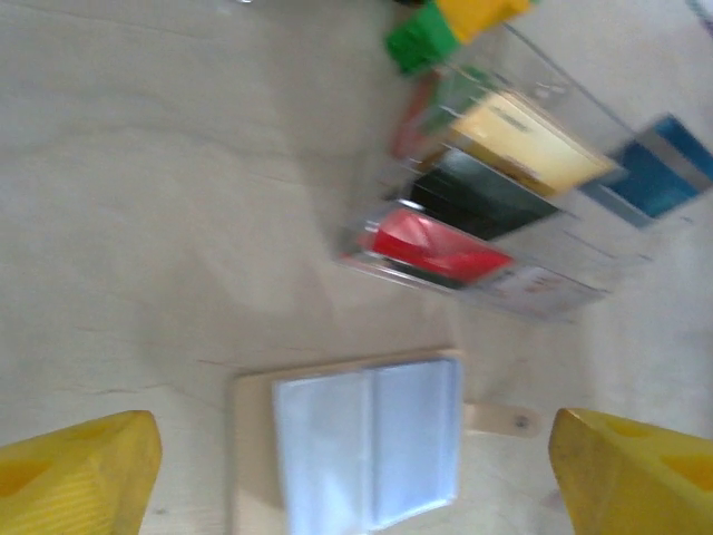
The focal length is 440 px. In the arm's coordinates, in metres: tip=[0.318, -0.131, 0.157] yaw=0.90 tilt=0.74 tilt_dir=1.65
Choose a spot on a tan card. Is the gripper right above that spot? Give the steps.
Tan card: at (529, 139)
Where the gripper would land: (189, 349)
Offset right in the image: about 0.129 m
Offset up in the image: about 0.097 m
Image right, in the arm's axes = (cos(yaw), sin(yaw)) = (cos(0.90), sin(0.90)) = (0.622, 0.783)
Image up, in the arm's axes = (-sin(yaw), cos(yaw)) = (-0.783, 0.622)
Move = offset right * image right + offset up * image up = 0.129 * (0.622, 0.783) + 0.097 * (-0.783, 0.622) = (0.004, 0.161) m
Goal = tip + move = (0.318, -0.131) + (0.004, 0.161) = (0.322, 0.030) m
Distance to move = sqrt(0.004^2 + 0.161^2) = 0.161 m
Lined up (within 0.02 m)? 0.161 >= 0.02, so no
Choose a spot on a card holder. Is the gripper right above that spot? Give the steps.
Card holder: at (368, 446)
Where the gripper would land: (189, 349)
Offset right in the image: about 0.099 m
Offset up in the image: about -0.064 m
Image right, in the arm's axes = (cos(yaw), sin(yaw)) = (cos(0.90), sin(0.90)) = (0.622, 0.783)
Image up, in the arm's axes = (-sin(yaw), cos(yaw)) = (-0.783, 0.622)
Move = offset right * image right + offset up * image up = 0.099 * (0.622, 0.783) + (-0.064) * (-0.783, 0.622) = (0.112, 0.038) m
Goal = tip + move = (0.318, -0.131) + (0.112, 0.038) = (0.430, -0.093) m
Distance to move = sqrt(0.112^2 + 0.038^2) = 0.118 m
Lined up (within 0.02 m)? 0.118 >= 0.02, so no
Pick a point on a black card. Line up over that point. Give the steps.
Black card: at (485, 195)
Where the gripper would land: (189, 349)
Offset right in the image: about 0.132 m
Offset up in the image: about 0.075 m
Image right, in the arm's axes = (cos(yaw), sin(yaw)) = (cos(0.90), sin(0.90)) = (0.622, 0.783)
Image up, in the arm's axes = (-sin(yaw), cos(yaw)) = (-0.783, 0.622)
Move = offset right * image right + offset up * image up = 0.132 * (0.622, 0.783) + 0.075 * (-0.783, 0.622) = (0.023, 0.150) m
Goal = tip + move = (0.318, -0.131) + (0.023, 0.150) = (0.341, 0.019) m
Distance to move = sqrt(0.023^2 + 0.150^2) = 0.152 m
Lined up already (within 0.02 m)? 0.152 >= 0.02, so no
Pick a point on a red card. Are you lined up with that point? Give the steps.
Red card: at (435, 247)
Where the gripper would land: (189, 349)
Offset right in the image: about 0.120 m
Offset up in the image: about 0.049 m
Image right, in the arm's axes = (cos(yaw), sin(yaw)) = (cos(0.90), sin(0.90)) = (0.622, 0.783)
Image up, in the arm's axes = (-sin(yaw), cos(yaw)) = (-0.783, 0.622)
Move = offset right * image right + offset up * image up = 0.120 * (0.622, 0.783) + 0.049 * (-0.783, 0.622) = (0.036, 0.124) m
Goal = tip + move = (0.318, -0.131) + (0.036, 0.124) = (0.354, -0.007) m
Distance to move = sqrt(0.036^2 + 0.124^2) = 0.129 m
Lined up (within 0.02 m)? 0.129 >= 0.02, so no
